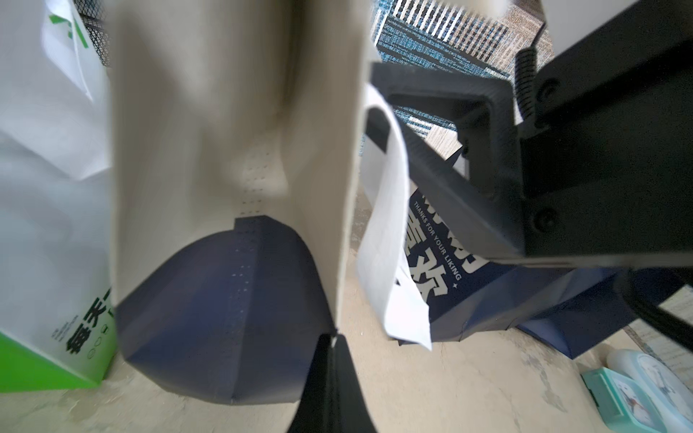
**Question:** in the picture how much farther away the spot at (594, 397) is than the spot at (49, 174)
**Answer:** around 8.4 inches

**Question:** in the picture how much farther away the spot at (126, 393) is than the spot at (484, 252)
**Answer:** around 3.5 inches

**Question:** in the picture how much farther away the spot at (434, 344) is than the spot at (465, 198)
**Answer:** around 8.6 inches

**Question:** Camera-to-spot at (393, 33) range?
**Answer:** around 18.1 inches

**Question:** what is distance between the spot at (393, 33) and the spot at (484, 252)
**Answer:** around 19.6 inches

